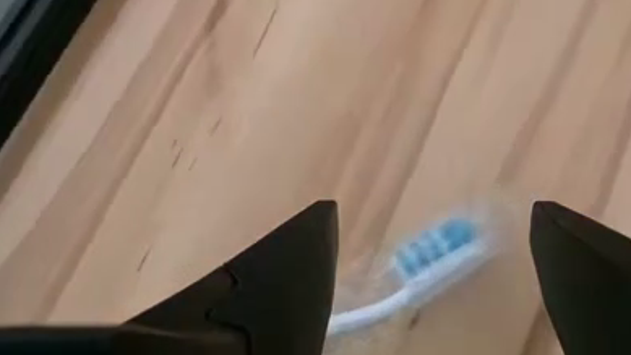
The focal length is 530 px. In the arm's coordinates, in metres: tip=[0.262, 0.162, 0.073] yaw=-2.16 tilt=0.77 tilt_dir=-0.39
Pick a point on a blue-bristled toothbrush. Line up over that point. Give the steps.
Blue-bristled toothbrush: at (425, 266)
Going straight down, the gripper lands at: (466, 281)
Error right in the image ≈ -0.013 m
Error up in the image ≈ 0.006 m
Image right, in the arm's axes = (cos(yaw), sin(yaw)) = (cos(-2.16), sin(-2.16)) = (-0.556, -0.831)
Image up, in the arm's axes = (-sin(yaw), cos(yaw)) = (0.831, -0.556)
Move = error right × image right + error up × image up = -0.013 × (-0.556, -0.831) + 0.006 × (0.831, -0.556) = (0.012, 0.007) m
Target = tip + move = (0.262, 0.162) + (0.012, 0.007) = (0.274, 0.169) m
Length of the move = √(0.012² + 0.007²) = 0.014 m
Already lined up (within 0.02 m)? 0.014 < 0.02, so yes
